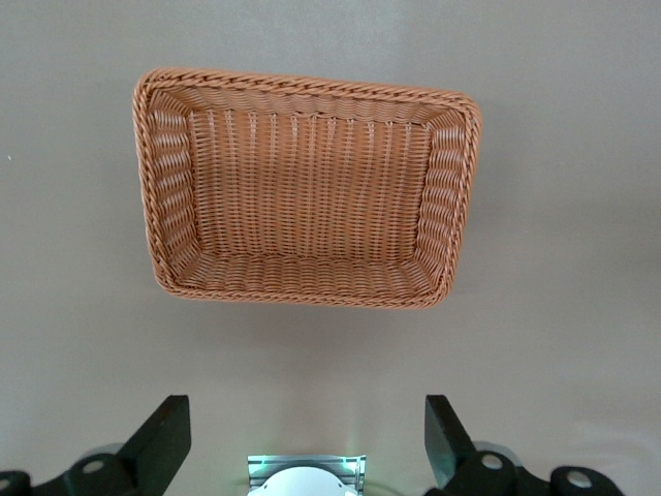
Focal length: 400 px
Does the brown basket measure wider than 20 inches across? Return a boolean.

false

How far does the brown basket lie from the point of view of this shot (inches)? Roughly is fine.

19 inches

